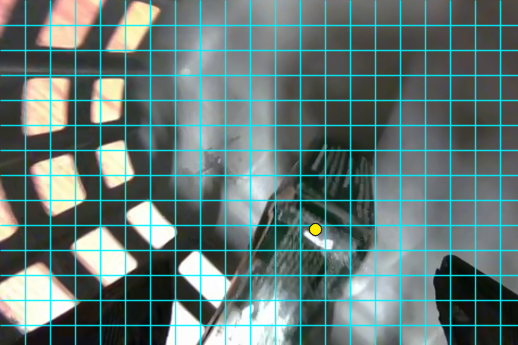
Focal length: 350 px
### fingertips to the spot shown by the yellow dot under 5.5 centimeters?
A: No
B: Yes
B

